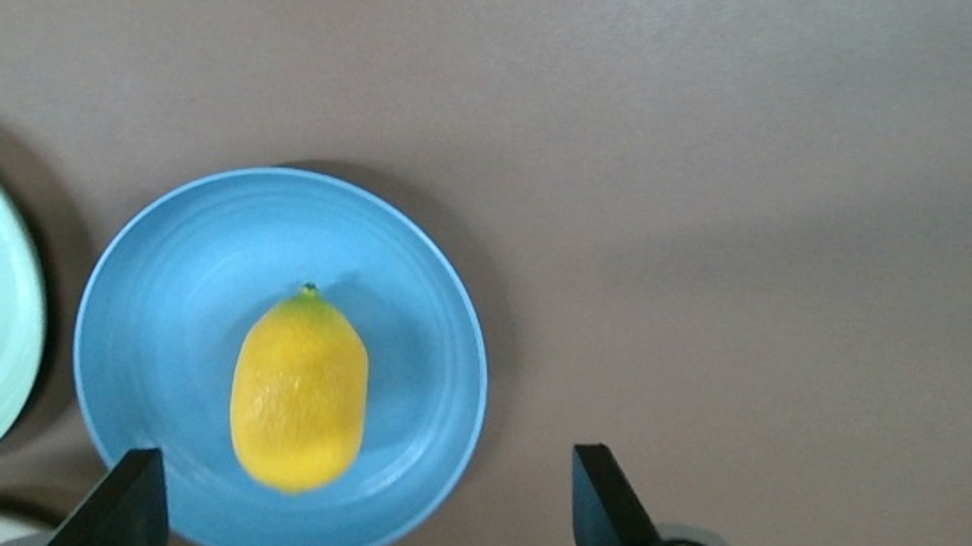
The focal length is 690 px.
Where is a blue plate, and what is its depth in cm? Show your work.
Pixel: (163, 343)
Opposite edges: (134, 217), (430, 513)
Span in pixels = sqrt((430 - 134)^2 + (513 - 217)^2) = 419 px
True span ≈ 19.6 cm
Depth = focal length * true span / span in pixels = 690 * 19.6 / 419 = 32.3 cm
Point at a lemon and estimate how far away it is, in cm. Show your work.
Pixel: (300, 389)
Opposite edges: (288, 491), (311, 287)
Span in pixels = sqrt((311 - 288)^2 + (491 - 287)^2) = 205 px
True span ≈ 8.8 cm
Depth = focal length * true span / span in pixels = 690 * 8.8 / 205 = 29.6 cm
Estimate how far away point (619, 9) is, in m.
0.31
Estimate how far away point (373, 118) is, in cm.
32.7
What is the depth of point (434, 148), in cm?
32.7
